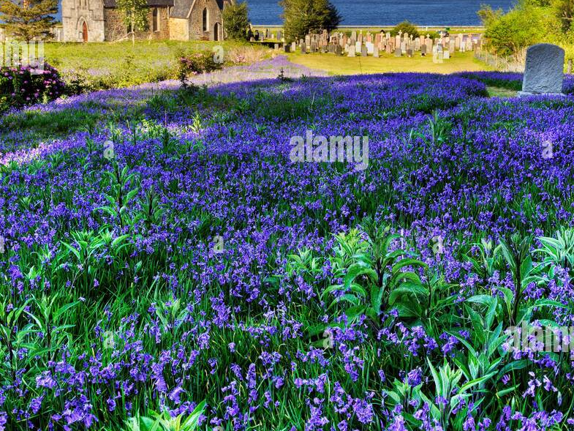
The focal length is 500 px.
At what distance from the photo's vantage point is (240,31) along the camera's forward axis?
58.5m

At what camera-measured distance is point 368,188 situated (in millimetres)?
5056

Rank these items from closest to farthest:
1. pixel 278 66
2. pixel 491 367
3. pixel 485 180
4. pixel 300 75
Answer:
pixel 491 367 < pixel 485 180 < pixel 300 75 < pixel 278 66

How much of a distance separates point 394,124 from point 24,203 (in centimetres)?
609

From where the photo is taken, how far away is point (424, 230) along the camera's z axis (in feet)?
13.1

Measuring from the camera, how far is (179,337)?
8.80 ft

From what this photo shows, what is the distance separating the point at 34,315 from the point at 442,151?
16.0 feet

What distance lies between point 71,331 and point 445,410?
200 centimetres

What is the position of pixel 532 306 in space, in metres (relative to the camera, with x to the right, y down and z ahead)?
(1.20, 0.44, 2.38)

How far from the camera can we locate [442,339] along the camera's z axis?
2.44 meters

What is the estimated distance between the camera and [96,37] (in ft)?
229

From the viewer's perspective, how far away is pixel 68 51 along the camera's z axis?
4648 centimetres

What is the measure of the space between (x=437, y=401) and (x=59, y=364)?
5.04ft

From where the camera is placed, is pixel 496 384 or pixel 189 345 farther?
pixel 189 345

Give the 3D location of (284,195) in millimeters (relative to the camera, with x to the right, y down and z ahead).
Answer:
(-9, -211, 5189)

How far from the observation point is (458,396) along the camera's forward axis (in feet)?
5.96

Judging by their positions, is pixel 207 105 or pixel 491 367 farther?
pixel 207 105

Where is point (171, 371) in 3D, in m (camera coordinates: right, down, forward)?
(-0.52, 0.71, 2.41)

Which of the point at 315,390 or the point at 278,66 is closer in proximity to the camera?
the point at 315,390

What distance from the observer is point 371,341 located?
98.1 inches

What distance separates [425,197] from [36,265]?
3.32 m

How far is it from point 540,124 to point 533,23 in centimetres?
3985

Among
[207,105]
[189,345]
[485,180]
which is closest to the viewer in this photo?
[189,345]
